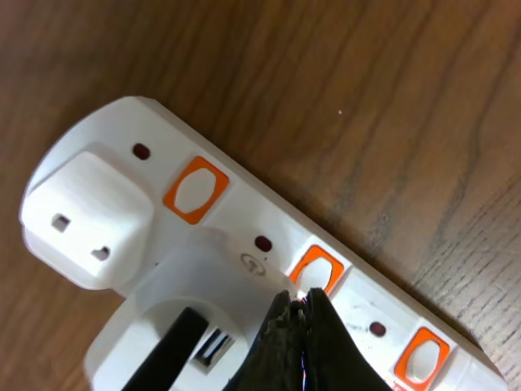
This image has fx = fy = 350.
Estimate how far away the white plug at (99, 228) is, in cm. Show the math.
Actual size ≈ 4.4 cm
Edge pixels: (39, 185), (140, 258)
Apparent size = √((140 − 39)² + (258 − 185)²) = 125 px
Distance from the camera = focal length × actual size / apparent size = 350 × 4.4 / 125 = 12.3 cm
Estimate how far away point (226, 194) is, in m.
0.129
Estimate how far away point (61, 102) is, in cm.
14.7
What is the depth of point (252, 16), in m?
0.135
